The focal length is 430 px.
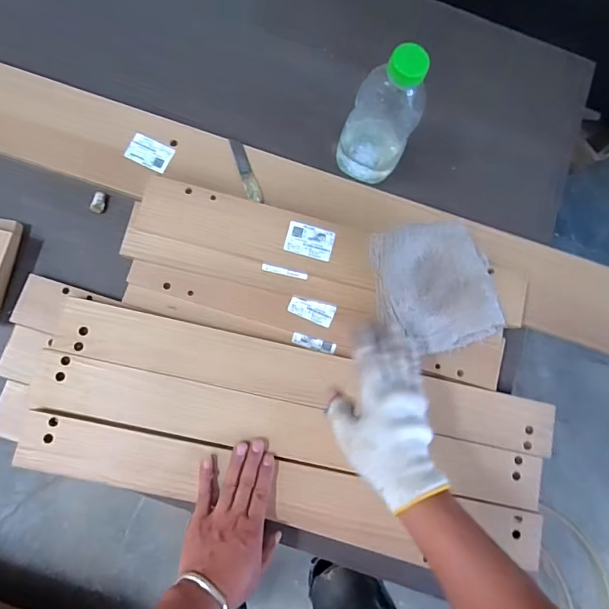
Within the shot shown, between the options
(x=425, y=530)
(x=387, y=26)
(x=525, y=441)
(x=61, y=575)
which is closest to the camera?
(x=425, y=530)

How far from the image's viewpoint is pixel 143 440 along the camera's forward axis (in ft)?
1.755

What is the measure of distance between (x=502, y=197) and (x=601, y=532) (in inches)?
44.07

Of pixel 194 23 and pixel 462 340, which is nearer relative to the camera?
pixel 462 340

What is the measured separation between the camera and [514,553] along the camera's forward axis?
0.536 m

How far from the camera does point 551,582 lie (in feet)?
3.743

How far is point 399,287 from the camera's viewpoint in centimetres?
53.7

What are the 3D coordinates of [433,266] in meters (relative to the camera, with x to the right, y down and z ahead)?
(0.165, -0.049, 0.548)

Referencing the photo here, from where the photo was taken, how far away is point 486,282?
54.0 cm

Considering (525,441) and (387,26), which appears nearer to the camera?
(525,441)

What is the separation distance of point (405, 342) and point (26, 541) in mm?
1142

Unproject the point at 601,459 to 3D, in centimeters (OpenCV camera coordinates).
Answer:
(85.3, 44.4, 123.4)

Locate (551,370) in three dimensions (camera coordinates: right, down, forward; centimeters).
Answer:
(71.1, 19.1, 123.7)

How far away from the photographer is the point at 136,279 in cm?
56.3

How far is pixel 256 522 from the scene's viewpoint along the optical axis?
49.4 cm

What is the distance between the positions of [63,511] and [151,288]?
88.1 centimetres

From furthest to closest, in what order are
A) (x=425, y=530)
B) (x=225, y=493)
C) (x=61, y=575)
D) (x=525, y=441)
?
(x=61, y=575) → (x=525, y=441) → (x=225, y=493) → (x=425, y=530)

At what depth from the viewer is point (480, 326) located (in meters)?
0.538

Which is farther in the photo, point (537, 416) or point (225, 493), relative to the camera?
point (537, 416)

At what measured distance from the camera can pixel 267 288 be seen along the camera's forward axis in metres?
0.567

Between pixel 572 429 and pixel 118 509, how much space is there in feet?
4.218

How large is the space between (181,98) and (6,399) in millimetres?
509

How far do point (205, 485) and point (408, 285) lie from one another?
34.5 cm
